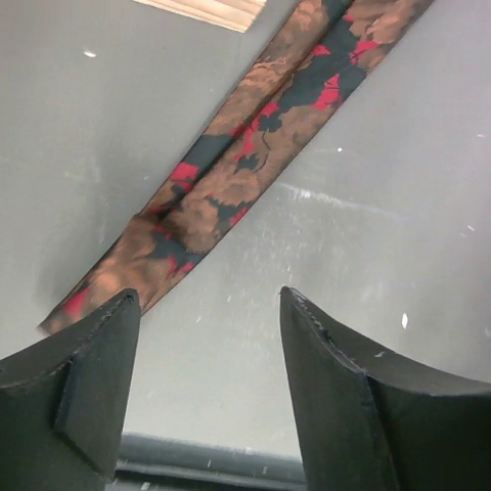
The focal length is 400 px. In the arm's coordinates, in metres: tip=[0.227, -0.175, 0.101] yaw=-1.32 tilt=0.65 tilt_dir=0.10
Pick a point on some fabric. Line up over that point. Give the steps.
Fabric: pixel (330, 41)
Spot straight below the gripper: (194, 248)
Gap right in the image ≈ 0.071 m
Gap up in the image ≈ 0.109 m
Image right, in the arm's axes = (cos(yaw), sin(yaw)) = (cos(-1.32), sin(-1.32)) = (0.248, -0.969)
Image up, in the arm's axes = (-sin(yaw), cos(yaw)) = (0.969, 0.248)
Move = gap right × image right + gap up × image up = 0.071 × (0.248, -0.969) + 0.109 × (0.969, 0.248) = (0.123, -0.042) m
Target = tip + move = (0.227, -0.175) + (0.123, -0.042) = (0.350, -0.217) m
Distance to move = √(0.123² + (-0.042)²) = 0.130 m
Already lined up (within 0.02 m)? 0.130 ≥ 0.02, so no
